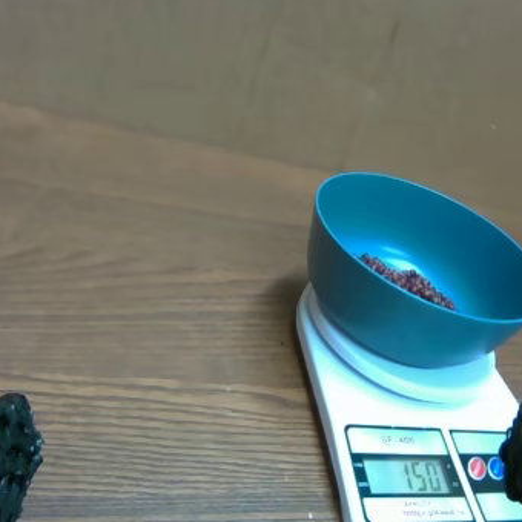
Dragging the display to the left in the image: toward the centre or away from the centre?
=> toward the centre
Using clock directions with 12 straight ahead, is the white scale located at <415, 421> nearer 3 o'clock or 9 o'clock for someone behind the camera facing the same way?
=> 3 o'clock
